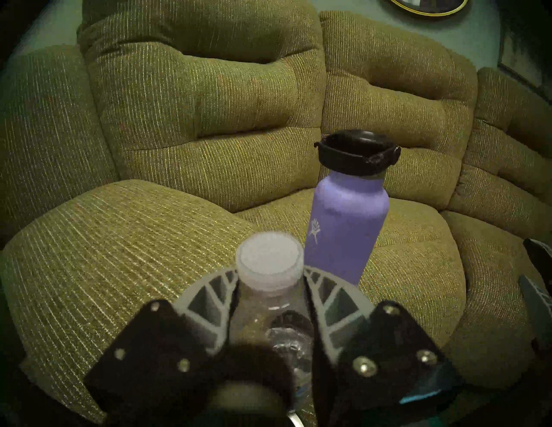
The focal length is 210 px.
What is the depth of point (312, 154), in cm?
70.7
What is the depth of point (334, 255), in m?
0.204
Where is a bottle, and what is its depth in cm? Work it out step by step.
Location: (349, 209)
Edge pixels: (313, 198), (387, 213)
Apparent size = √((387 - 313)² + (213 - 198)²) = 76 px
Actual size ≈ 6.6 cm
Depth = focal length · actual size / apparent size = 210 · 6.6 / 76 = 18.2 cm
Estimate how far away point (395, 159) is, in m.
0.158
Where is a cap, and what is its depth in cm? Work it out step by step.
Location: (269, 258)
Edge pixels: (236, 262), (303, 261)
Apparent size = √((303 - 236)² + (262 - 261)²) = 67 px
Actual size ≈ 3.2 cm
Depth = focal length · actual size / apparent size = 210 · 3.2 / 67 = 10.0 cm
